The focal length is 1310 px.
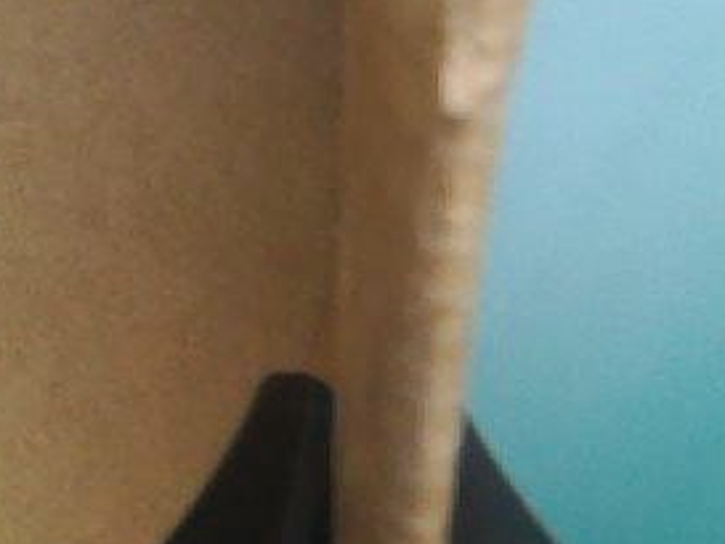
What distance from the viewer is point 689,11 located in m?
0.245

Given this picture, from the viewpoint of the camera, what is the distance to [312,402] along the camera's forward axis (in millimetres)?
113

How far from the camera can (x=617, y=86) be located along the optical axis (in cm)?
24.7

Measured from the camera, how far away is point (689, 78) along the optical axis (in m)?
0.247

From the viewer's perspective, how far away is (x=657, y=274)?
0.837 feet

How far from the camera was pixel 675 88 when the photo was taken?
24.8cm
